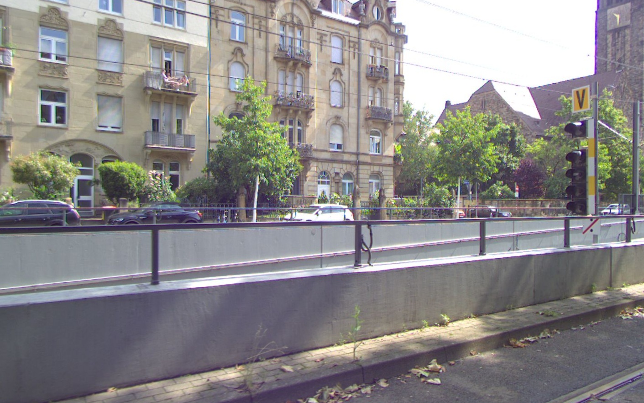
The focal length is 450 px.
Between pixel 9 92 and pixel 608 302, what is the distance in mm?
29120

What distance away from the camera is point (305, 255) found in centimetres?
1346

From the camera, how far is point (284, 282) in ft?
43.1

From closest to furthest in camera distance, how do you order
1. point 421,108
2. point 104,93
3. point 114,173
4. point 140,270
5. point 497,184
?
point 140,270 < point 114,173 < point 104,93 < point 497,184 < point 421,108

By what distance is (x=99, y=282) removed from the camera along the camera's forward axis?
1022 centimetres

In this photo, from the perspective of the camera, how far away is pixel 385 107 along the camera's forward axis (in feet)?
132

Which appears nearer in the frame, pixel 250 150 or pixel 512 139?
pixel 250 150

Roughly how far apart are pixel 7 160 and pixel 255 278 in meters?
20.3

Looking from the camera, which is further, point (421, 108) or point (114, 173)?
point (421, 108)

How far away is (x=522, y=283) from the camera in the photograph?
6.00 m

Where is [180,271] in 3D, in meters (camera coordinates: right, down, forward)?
(-3.57, 1.69, 11.18)

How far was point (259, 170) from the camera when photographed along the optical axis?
1019 inches

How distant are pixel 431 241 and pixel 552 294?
1034cm

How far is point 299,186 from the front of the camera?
35.7 metres

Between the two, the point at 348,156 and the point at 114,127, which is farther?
the point at 348,156

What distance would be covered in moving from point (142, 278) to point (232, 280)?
2350 millimetres

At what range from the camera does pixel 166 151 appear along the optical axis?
2978 cm

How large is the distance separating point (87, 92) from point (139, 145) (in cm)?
422

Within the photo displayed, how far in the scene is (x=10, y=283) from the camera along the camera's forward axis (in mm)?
9199

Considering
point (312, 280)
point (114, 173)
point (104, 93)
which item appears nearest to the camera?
point (312, 280)

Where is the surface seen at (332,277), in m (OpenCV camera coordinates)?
(0.33, 2.27, 14.09)

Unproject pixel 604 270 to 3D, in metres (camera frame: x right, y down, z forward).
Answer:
(4.45, 1.05, 7.31)

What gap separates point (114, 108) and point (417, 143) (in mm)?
41724
